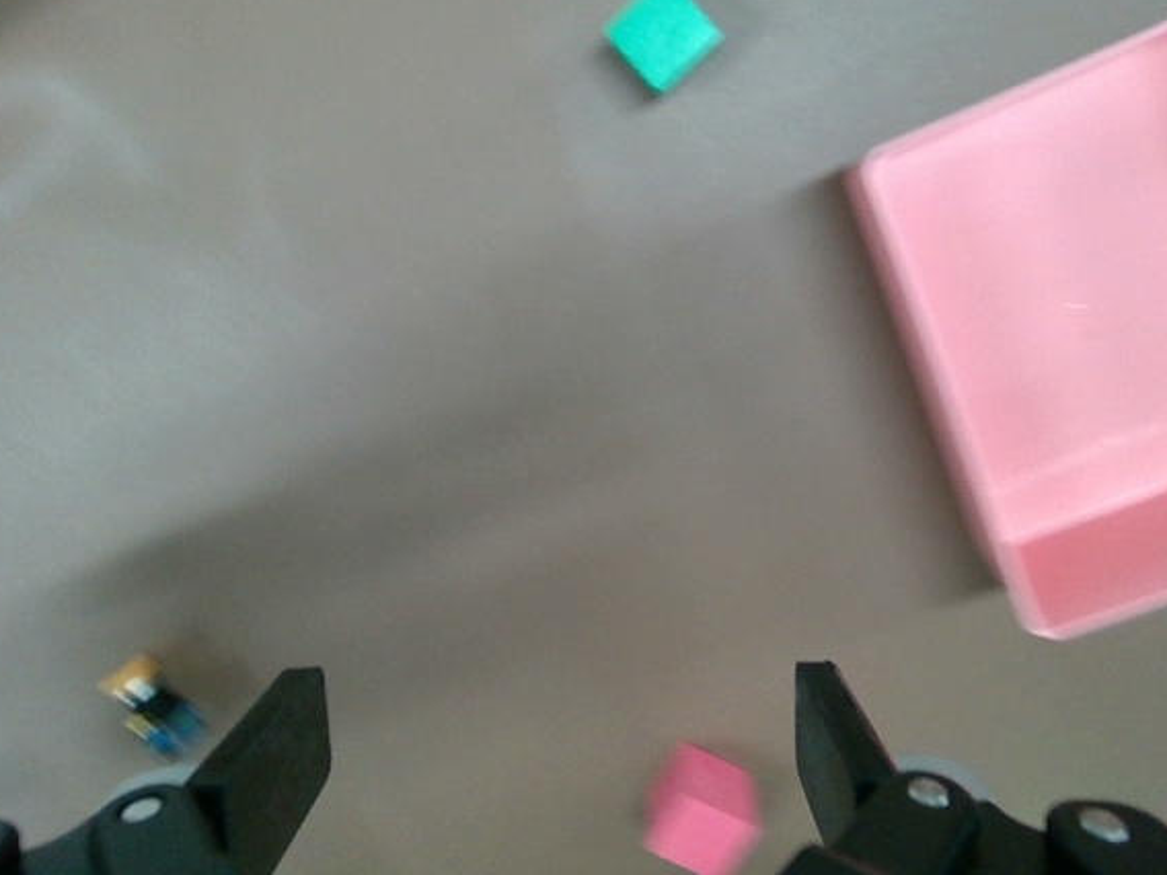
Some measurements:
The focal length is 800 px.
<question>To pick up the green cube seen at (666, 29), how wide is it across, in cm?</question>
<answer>5.4 cm</answer>
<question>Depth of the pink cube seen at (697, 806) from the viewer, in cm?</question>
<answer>About 58.2 cm from the camera.</answer>
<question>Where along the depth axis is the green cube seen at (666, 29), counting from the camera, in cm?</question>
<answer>The camera is 47.4 cm from the green cube seen at (666, 29).</answer>
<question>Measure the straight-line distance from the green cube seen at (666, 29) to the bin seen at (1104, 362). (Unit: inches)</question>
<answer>About 14.7 in.</answer>
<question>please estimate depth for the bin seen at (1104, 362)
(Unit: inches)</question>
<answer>I'd estimate 21.6 in.</answer>
